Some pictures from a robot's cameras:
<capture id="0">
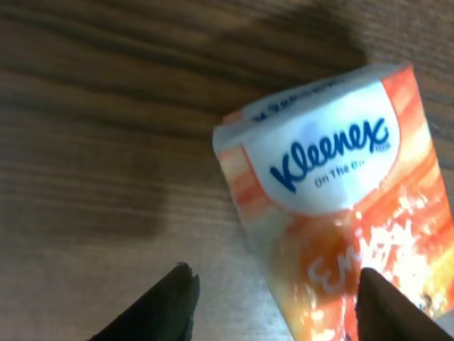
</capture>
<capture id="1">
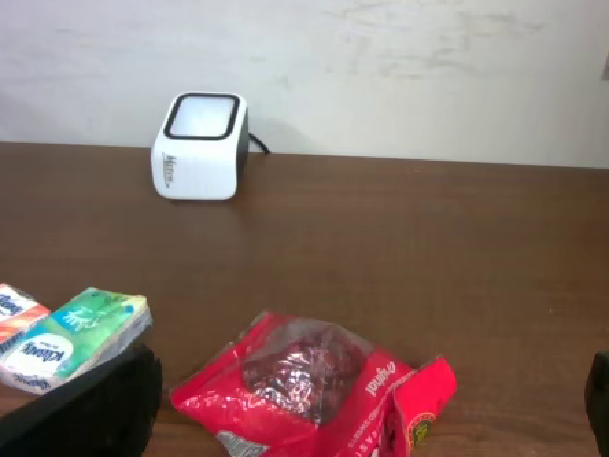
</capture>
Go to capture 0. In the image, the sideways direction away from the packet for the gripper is left.
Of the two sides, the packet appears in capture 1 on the left.
